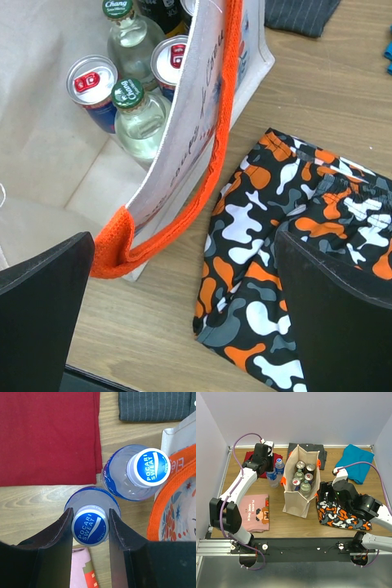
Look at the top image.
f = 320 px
The point at (230, 250) is less than 22cm from camera, true?
no
The point at (83, 80) and the point at (363, 108): which of them is farther from the lens?
the point at (363, 108)
How far from the camera would you say the point at (307, 112) is in centimetres?
about 40.6cm
the point at (70, 375) further than 63cm from cam
no
The point at (323, 83): more than 90cm from the lens or not?
no
Find the distance between the point at (323, 83) and the point at (176, 343). Use centimetres.
about 36.9cm
Where along the depth axis is the point at (176, 343), counting from the camera in centimetres?
about 37.0cm
